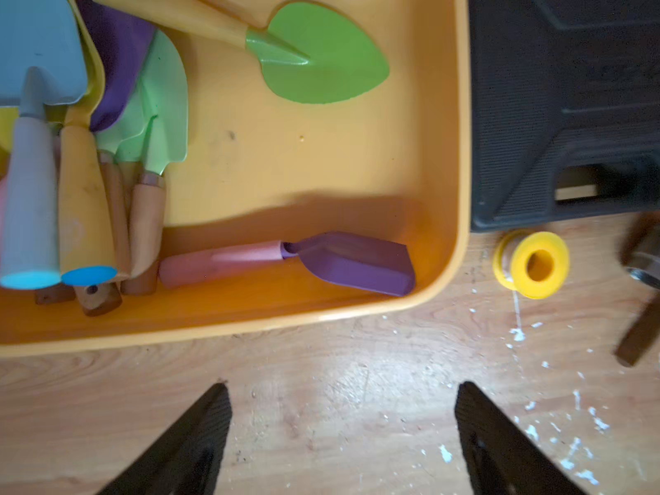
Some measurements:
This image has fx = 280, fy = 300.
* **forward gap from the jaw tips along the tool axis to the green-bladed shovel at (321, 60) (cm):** 19.3
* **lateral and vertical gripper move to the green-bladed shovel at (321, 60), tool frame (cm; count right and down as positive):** -1.5, -10.7
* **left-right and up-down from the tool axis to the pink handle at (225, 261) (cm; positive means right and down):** -8.9, 2.2
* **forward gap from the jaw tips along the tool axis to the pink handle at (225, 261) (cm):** 12.2
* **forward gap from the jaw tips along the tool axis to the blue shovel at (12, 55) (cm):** 14.6
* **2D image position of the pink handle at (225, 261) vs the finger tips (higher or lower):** higher
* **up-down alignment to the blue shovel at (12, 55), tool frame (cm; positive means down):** -10.6
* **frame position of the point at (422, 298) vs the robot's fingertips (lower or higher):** higher
